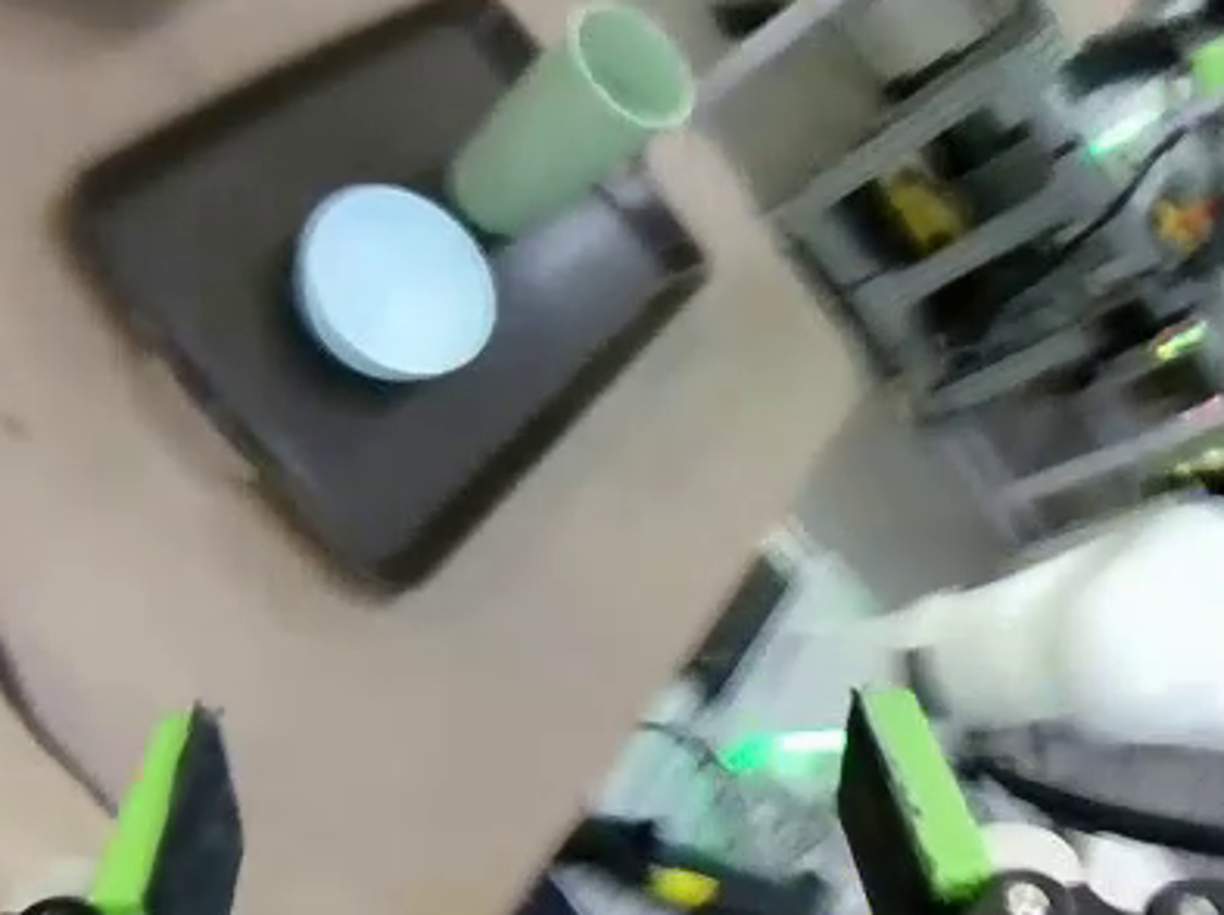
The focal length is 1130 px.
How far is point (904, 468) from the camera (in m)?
2.485
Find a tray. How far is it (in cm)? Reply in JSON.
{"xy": [387, 474], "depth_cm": 62.8}
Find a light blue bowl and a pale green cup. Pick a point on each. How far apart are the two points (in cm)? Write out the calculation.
Light blue bowl: at (397, 287), depth ≈ 61.0 cm
Pale green cup: at (636, 101), depth ≈ 67.6 cm
Difference across the image ≈ 18.0 cm
Depth difference = 67.6 - 61.0 = 6.6 cm
Total distance = √(difference across the image² + depth difference²) = √(18.0² + 6.6²) = 19.2 cm
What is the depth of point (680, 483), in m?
0.765
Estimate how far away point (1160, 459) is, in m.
2.538
